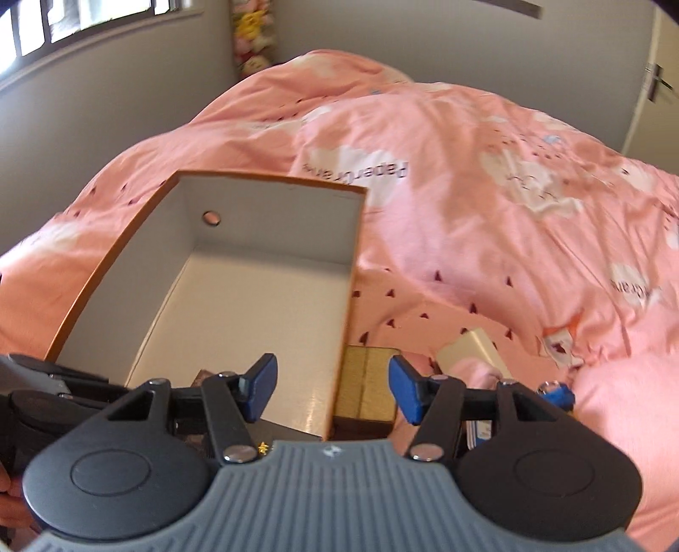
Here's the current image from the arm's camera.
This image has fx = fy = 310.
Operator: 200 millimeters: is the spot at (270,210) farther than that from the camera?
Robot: yes
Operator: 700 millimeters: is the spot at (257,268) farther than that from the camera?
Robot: no
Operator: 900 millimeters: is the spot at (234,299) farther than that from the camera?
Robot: no
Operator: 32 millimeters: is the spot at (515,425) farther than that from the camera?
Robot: yes
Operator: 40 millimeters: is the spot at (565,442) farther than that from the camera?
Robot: yes
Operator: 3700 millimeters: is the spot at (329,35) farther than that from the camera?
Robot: no
